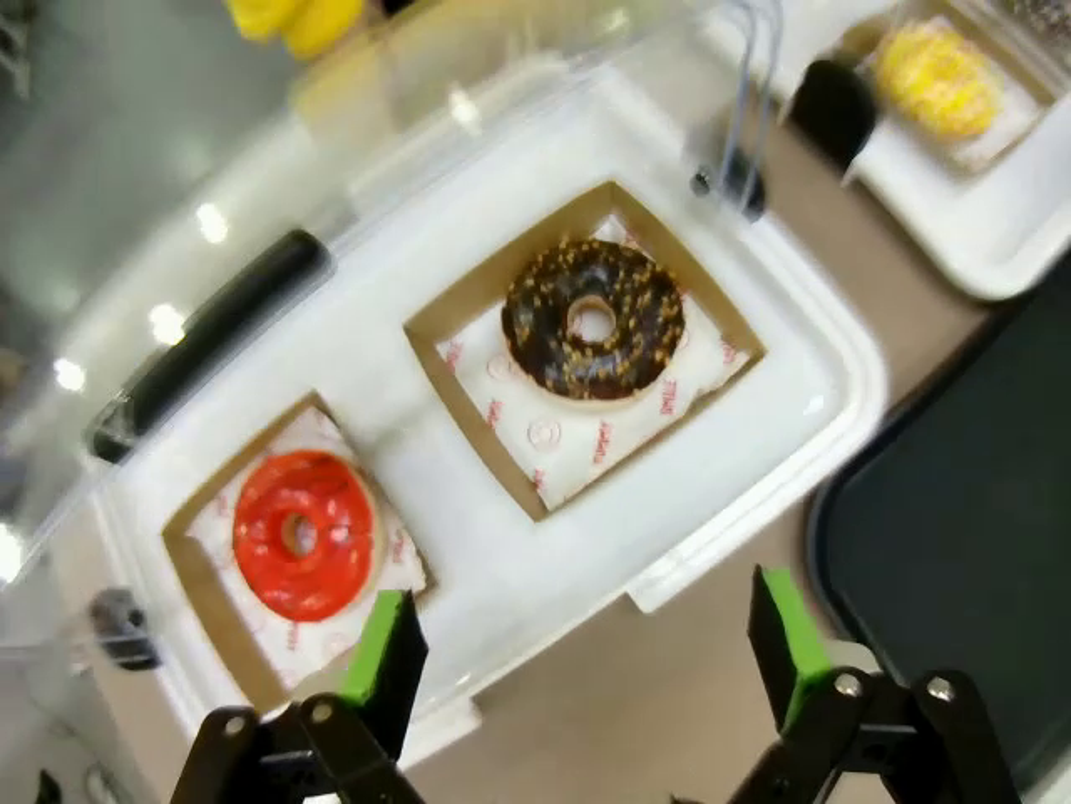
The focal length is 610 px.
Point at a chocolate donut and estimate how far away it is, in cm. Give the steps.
Pixel: (581, 275)
Edge pixels: (502, 319), (683, 319)
Apparent span = 683 - 502 = 181 px
Physical span: about 9.2 cm
Distance from the camera = focal length * physical span / apparent span = 610 * 9.2 / 181 = 31.0 cm
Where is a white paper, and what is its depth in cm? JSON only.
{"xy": [298, 649], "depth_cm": 32.2}
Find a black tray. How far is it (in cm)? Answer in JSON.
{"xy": [939, 536], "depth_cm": 28.1}
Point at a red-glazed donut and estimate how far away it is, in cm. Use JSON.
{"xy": [307, 523], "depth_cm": 31.0}
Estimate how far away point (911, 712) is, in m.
0.084
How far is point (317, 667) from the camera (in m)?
0.318
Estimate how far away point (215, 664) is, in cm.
31.6
